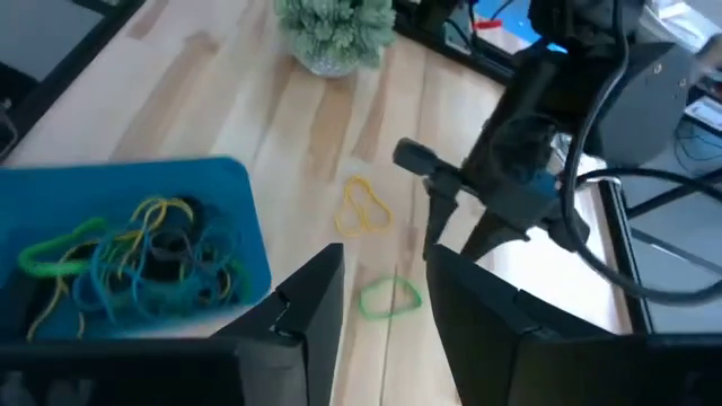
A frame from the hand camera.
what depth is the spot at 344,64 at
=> About 437 mm from the camera.
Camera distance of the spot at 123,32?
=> Roughly 401 mm from the viewpoint.
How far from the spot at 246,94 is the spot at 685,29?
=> Around 1245 mm, point to point.
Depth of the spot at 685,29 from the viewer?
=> The camera is 1015 mm from the spot at 685,29.
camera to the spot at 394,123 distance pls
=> The depth is 500 mm.
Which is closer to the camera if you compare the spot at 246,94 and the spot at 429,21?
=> That's the spot at 246,94.
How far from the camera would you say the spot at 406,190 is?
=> 454 mm from the camera.
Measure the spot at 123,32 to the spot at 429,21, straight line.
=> Straight line: 429 mm.
